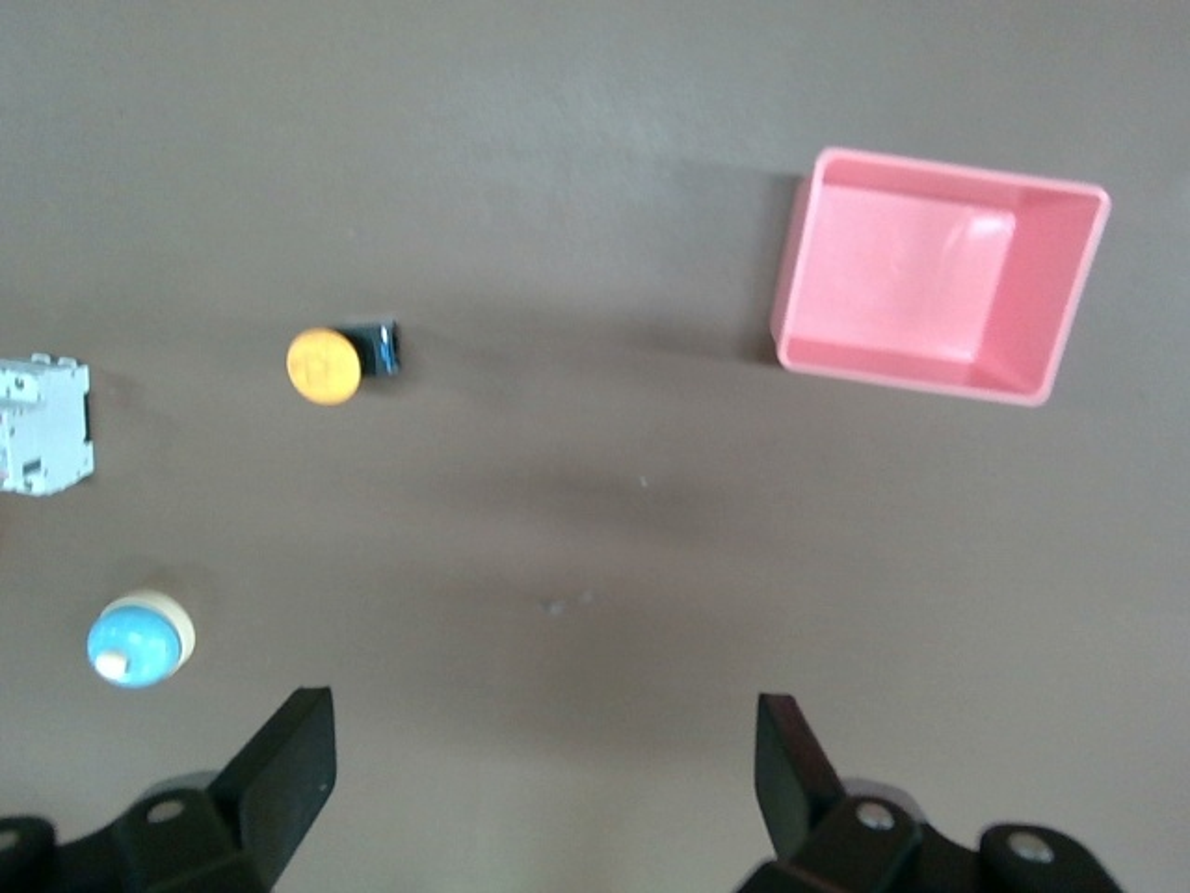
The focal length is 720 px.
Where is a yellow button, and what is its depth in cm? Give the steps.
Location: (324, 367)
Opposite edges: (287, 367), (361, 367)
Size in pixels = 361 - 287 = 74 px
Physical size ≈ 4.0 cm
Distance = focal length * physical size / size in pixels = 720 * 4.0 / 74 = 38.9 cm
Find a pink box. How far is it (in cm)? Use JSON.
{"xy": [932, 278], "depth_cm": 42.9}
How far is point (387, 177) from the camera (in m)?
0.423
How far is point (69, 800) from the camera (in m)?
0.570
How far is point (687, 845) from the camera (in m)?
0.562
